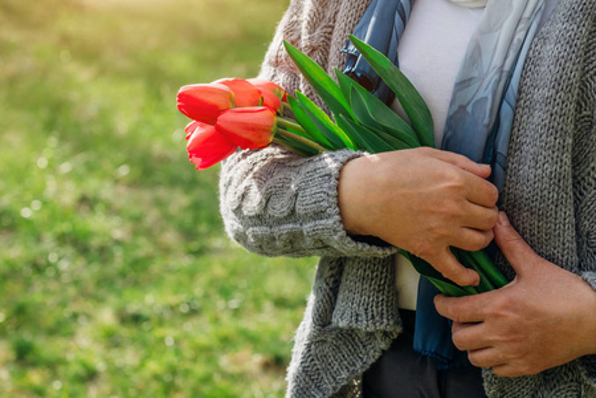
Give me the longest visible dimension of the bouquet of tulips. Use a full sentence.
The longest visible dimension of the bouquet of tulips is 0.336 meters.

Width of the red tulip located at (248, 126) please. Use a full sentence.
The breadth of the red tulip located at (248, 126) is about 0.034 meters.

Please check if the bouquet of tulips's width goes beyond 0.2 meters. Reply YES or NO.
NO

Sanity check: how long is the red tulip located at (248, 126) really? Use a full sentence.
The object referred to as the red tulip located at (248, 126) is roughly 0.052 meters long.

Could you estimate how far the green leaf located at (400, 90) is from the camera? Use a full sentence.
As far as I can tell, the green leaf located at (400, 90) is 0.920 meters from the camera.

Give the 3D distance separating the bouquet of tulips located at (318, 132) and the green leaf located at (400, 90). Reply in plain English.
Straight-line distance, the bouquet of tulips located at (318, 132) to the green leaf located at (400, 90): 0.085 meters.

